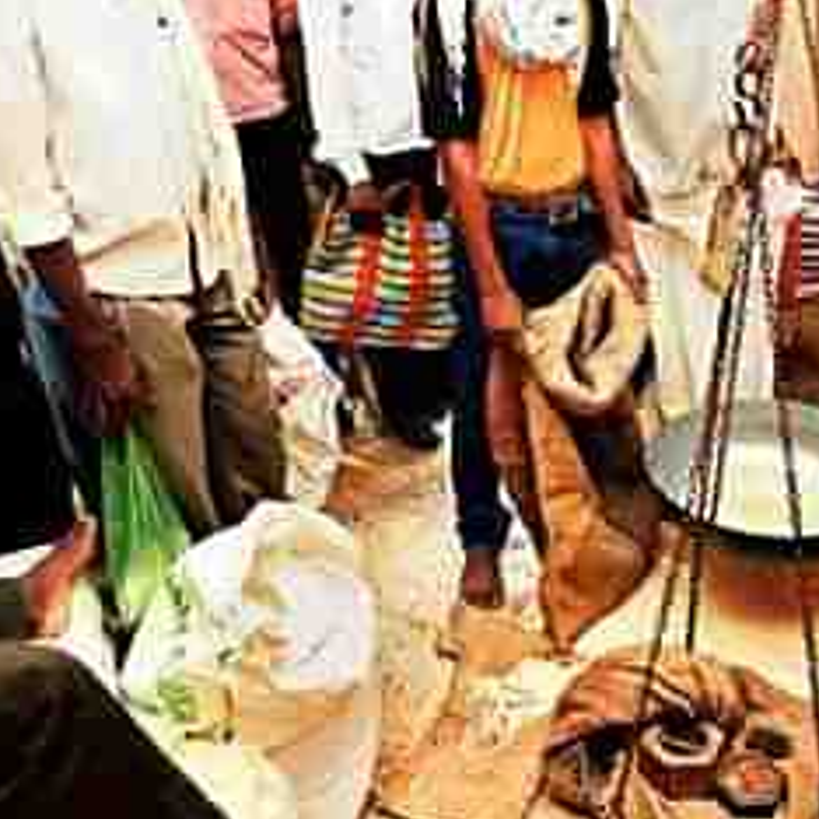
Which object has the greater depth, the scale pan at (761, 477) or the green plastic bag?
[a] the green plastic bag
[b] the scale pan
b
Estimate, in the real 3D scene, the distance from the green plastic bag at (138, 523) to the man in crowd at (519, 138).
[a] 0.95 m
[b] 2.30 m
[c] 1.48 m
a
